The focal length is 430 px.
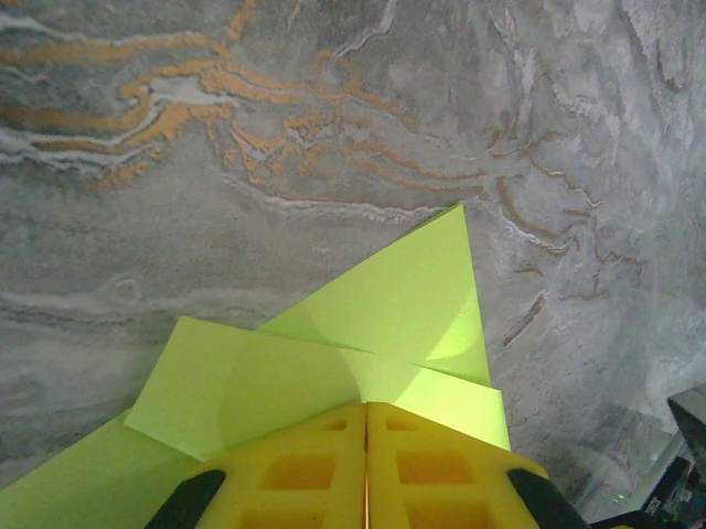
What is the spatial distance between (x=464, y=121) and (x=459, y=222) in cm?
2.2

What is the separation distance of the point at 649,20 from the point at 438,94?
4.42 inches

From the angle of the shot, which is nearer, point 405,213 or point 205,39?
point 205,39

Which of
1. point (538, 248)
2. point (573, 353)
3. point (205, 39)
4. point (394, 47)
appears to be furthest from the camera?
point (573, 353)

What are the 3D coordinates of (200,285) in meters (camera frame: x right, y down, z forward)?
(-0.023, 0.003, 0.064)

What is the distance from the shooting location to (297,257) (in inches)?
2.92

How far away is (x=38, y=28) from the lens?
0.046 meters

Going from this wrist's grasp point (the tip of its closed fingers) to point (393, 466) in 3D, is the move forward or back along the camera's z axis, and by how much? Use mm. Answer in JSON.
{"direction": "back", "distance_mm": 28}

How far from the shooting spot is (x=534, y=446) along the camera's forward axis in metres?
0.166

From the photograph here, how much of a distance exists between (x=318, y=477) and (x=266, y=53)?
0.067 meters

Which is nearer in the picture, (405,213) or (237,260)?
(237,260)

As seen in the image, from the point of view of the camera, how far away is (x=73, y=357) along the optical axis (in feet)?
0.181

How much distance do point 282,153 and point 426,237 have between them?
0.039m

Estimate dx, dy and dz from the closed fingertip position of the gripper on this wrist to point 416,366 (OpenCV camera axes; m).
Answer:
(0.012, -0.012, 0.007)

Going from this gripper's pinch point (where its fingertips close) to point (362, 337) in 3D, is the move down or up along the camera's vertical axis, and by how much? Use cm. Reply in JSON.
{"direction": "up", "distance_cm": 2.0}

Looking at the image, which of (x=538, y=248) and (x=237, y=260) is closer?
(x=237, y=260)

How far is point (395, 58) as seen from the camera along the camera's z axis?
7.8 cm

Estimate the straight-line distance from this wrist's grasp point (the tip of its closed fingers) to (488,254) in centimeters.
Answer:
5.4

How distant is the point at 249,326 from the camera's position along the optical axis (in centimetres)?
7.1

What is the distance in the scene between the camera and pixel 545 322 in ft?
0.479

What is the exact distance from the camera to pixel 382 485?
60 mm

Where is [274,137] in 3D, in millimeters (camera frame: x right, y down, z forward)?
(-13, -20, 66)

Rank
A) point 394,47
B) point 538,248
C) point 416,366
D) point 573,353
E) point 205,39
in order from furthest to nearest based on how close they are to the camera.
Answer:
point 573,353, point 538,248, point 416,366, point 394,47, point 205,39

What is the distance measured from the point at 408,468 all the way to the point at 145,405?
42 millimetres

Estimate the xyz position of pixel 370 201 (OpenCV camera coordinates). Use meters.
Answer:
(0.002, -0.012, 0.082)

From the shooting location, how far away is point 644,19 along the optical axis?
143mm

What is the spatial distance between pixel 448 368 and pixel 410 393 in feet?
0.046
